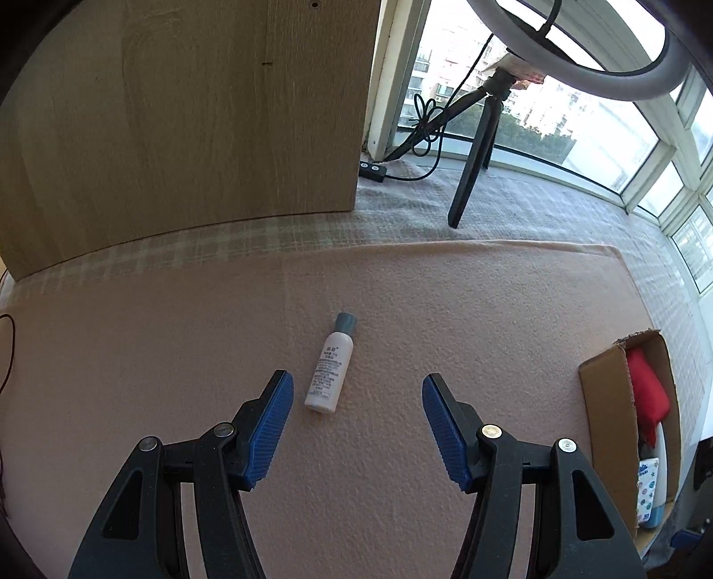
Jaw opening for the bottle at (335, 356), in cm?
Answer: ~2.0 cm
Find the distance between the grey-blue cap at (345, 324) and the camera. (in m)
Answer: ~0.195 m
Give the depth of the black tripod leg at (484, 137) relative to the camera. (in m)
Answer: ~0.241 m
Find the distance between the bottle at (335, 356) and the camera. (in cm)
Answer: ~17.9 cm
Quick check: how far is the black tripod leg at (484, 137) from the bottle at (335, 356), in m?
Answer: ~0.276 m
